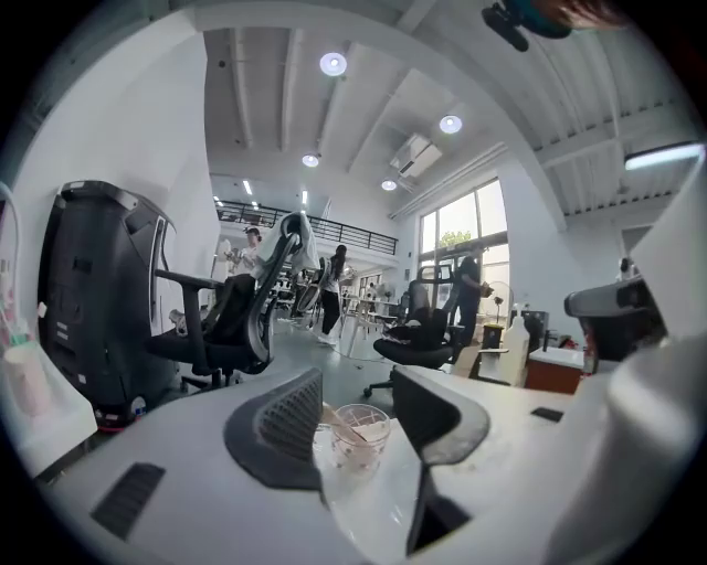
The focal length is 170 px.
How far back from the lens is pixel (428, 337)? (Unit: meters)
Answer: 1.175 m
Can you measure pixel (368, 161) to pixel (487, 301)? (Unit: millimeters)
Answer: 5832 mm
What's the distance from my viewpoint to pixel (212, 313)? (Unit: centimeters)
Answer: 70.5 cm
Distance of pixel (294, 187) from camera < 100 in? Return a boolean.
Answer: False
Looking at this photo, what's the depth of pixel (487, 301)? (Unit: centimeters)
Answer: 323.6 cm
